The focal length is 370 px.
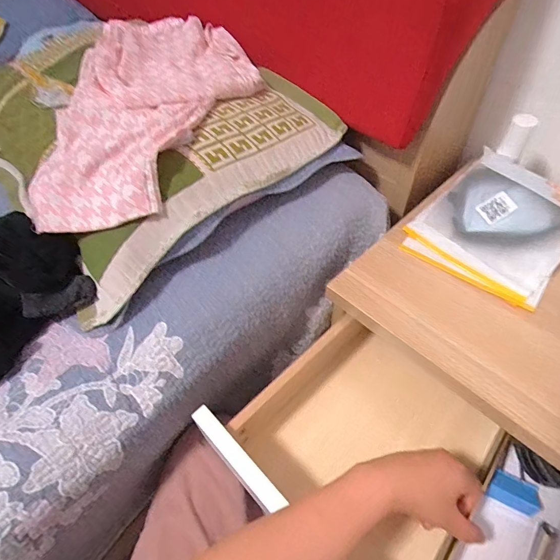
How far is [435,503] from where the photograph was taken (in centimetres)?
34.9

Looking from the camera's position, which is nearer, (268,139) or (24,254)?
(24,254)

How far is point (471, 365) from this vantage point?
424 millimetres

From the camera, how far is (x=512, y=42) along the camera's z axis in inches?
21.15

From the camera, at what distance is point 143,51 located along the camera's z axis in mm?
621

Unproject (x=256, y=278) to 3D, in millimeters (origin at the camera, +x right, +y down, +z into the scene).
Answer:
(-29, -2, 474)

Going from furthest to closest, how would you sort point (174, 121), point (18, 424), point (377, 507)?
point (174, 121), point (18, 424), point (377, 507)

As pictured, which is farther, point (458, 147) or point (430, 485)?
point (458, 147)

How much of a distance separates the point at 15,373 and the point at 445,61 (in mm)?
610

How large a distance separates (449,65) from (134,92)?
0.417 meters

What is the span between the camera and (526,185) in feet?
1.606

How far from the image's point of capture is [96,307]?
43.5cm

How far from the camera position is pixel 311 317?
55.9cm

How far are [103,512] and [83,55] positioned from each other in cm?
68.3

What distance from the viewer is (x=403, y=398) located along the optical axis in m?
0.517

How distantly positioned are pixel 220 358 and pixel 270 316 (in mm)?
86

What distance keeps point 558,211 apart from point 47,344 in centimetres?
63.5

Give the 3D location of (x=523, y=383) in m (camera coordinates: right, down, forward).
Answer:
(0.264, 0.113, 0.411)

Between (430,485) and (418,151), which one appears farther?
(418,151)

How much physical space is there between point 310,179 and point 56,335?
39.4 cm

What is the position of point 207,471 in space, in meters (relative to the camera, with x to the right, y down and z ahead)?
(-0.090, 0.237, 0.462)

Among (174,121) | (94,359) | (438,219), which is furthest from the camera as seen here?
(438,219)

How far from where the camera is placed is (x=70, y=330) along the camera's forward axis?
1.422ft
